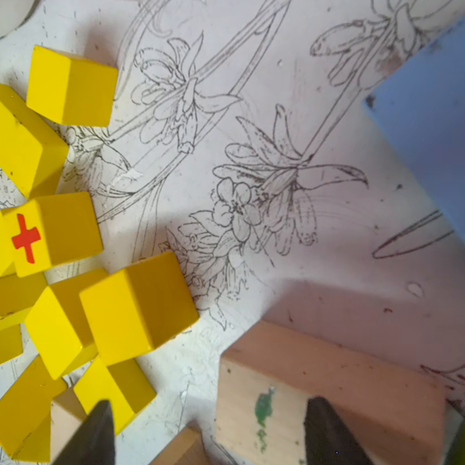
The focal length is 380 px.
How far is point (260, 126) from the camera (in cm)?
13.4
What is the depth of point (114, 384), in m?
0.17
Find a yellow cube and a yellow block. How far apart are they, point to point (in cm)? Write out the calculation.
Yellow cube: pixel (137, 305), depth ≈ 13.5 cm
Yellow block: pixel (25, 146), depth ≈ 18.6 cm
Gap across the image ≈ 8.8 cm
Depth gap = 18.6 − 13.5 = 5.1 cm
Distance = √(gap across the image² + depth gap²) = √(8.8² + 5.1²) = 10.2 cm
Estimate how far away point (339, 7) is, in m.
0.12
